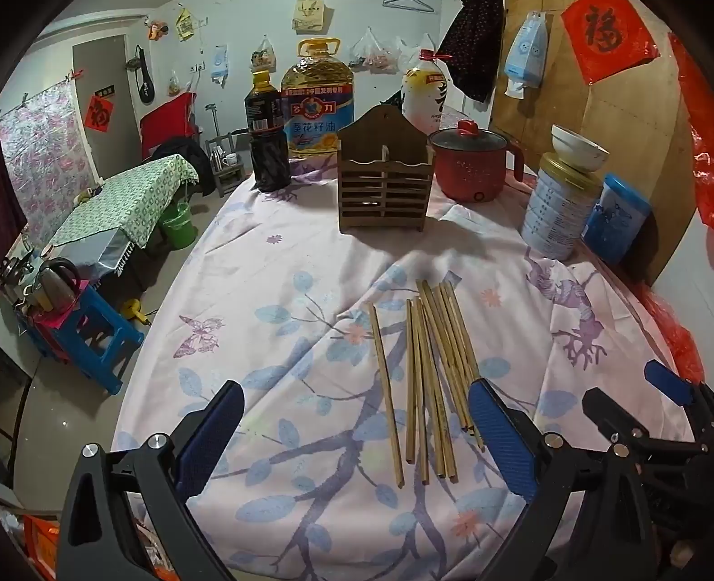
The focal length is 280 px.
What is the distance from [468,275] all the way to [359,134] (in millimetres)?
272

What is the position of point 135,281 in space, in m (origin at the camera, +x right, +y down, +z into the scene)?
(-1.477, -0.083, 1.419)

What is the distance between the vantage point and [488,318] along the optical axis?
0.332m

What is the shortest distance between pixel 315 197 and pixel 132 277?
5.634ft

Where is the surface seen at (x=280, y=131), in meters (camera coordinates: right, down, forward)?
(-0.156, -0.327, 0.487)

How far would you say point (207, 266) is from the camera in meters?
0.382

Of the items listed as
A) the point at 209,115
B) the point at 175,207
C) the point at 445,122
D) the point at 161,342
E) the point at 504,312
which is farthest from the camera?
the point at 209,115

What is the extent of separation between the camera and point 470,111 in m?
1.278

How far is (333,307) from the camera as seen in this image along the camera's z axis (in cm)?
34.0

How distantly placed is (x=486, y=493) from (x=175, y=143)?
2768 millimetres

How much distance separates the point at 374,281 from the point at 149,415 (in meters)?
0.331

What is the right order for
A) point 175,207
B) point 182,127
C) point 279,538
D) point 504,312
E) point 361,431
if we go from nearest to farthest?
point 279,538, point 361,431, point 504,312, point 175,207, point 182,127

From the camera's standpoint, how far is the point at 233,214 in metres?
0.474

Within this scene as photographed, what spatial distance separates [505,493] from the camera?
0.179 metres

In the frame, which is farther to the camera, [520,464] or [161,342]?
[161,342]

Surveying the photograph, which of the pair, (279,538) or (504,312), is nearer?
(279,538)

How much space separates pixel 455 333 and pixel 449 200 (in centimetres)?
34.3

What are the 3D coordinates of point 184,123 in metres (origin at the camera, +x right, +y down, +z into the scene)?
(-1.576, -1.567, 1.854)

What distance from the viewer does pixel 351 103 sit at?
0.529 meters

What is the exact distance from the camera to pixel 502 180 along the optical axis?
495 mm

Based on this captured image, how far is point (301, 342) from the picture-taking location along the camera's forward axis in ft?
0.998

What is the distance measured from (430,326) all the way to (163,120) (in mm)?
2979

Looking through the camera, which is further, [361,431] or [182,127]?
[182,127]
